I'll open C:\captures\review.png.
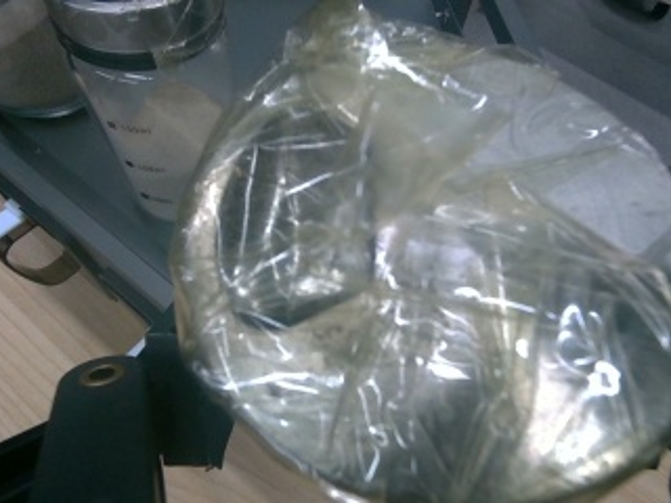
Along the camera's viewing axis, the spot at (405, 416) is 6cm out.
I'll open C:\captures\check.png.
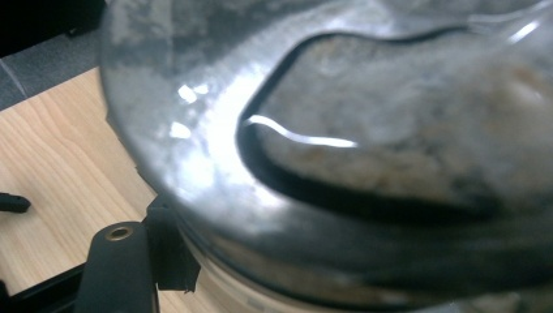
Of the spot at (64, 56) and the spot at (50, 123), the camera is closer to the spot at (50, 123).
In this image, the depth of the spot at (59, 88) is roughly 39cm.
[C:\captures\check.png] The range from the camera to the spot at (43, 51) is 130cm.
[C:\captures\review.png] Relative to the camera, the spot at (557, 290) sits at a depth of 7cm.
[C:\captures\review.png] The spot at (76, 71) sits 15cm from the camera.
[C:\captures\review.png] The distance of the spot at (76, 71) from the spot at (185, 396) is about 13cm.
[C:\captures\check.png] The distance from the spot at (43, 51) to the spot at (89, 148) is 137cm.
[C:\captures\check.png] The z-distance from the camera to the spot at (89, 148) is 34cm.
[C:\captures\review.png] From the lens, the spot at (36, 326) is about 30cm away.
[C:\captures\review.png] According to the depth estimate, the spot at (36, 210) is 22cm from the camera.
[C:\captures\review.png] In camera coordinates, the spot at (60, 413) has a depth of 6cm.
